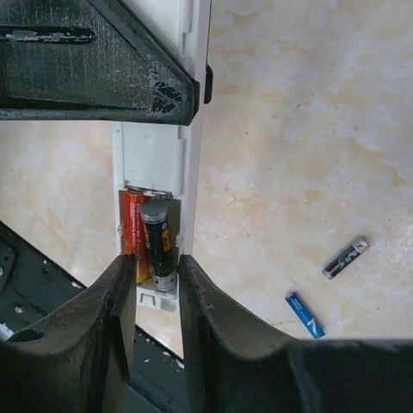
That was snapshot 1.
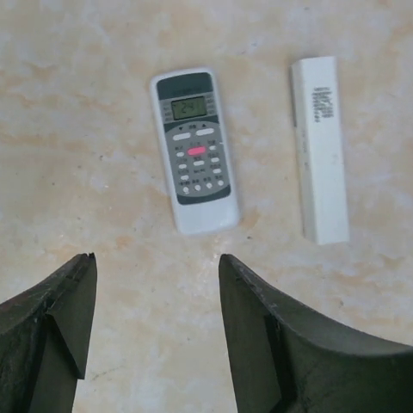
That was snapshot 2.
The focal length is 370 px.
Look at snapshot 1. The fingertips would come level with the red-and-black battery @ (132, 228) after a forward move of 0.3 inches.
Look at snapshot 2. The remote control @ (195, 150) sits 6.6 inches from the gripper's fingertips.
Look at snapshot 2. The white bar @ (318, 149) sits 8.2 inches from the gripper's fingertips.
